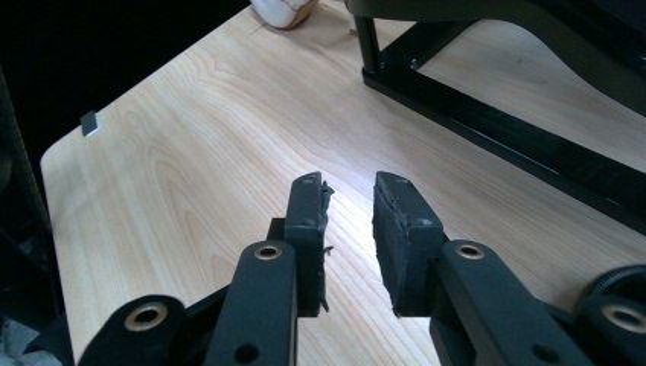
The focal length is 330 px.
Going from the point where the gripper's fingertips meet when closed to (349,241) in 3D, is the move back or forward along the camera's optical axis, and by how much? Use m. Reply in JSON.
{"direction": "forward", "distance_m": 0.123}

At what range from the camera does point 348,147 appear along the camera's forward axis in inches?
11.15

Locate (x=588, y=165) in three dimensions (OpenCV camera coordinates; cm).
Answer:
(16.5, -1.1, 20.3)

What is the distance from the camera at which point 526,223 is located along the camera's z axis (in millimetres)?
207

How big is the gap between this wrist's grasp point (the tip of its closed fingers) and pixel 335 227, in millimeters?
135

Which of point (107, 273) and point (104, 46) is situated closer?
point (107, 273)

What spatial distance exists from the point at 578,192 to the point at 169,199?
0.322 metres

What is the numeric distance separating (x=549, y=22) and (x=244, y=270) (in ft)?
0.557

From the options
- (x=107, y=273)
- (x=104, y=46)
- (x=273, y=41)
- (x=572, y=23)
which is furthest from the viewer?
(x=104, y=46)

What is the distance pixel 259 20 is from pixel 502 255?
1.358ft

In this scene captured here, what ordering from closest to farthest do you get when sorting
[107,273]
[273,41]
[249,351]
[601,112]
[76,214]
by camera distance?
[249,351]
[601,112]
[107,273]
[76,214]
[273,41]

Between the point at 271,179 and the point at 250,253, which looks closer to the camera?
the point at 250,253

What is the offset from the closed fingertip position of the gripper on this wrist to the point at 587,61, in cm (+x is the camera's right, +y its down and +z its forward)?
(10.2, -5.7, 2.5)

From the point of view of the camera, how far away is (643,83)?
0.122 metres

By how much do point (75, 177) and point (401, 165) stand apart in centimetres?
36.7

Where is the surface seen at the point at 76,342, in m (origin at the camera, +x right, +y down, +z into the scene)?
(-0.192, 0.125, 0.258)

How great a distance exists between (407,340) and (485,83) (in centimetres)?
21.4

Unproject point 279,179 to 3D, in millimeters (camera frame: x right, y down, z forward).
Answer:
(-37, -3, 286)

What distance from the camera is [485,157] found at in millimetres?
240

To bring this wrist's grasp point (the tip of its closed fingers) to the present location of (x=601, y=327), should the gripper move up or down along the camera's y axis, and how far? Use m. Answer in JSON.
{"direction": "down", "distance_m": 0.017}

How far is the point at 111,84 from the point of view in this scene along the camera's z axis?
67.5 cm

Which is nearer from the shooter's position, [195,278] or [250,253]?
[250,253]

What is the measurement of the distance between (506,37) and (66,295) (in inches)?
17.85

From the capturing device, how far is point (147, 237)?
295 mm

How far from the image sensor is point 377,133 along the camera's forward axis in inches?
11.11

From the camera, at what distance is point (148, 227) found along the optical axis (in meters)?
0.301

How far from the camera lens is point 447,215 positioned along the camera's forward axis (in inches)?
8.85
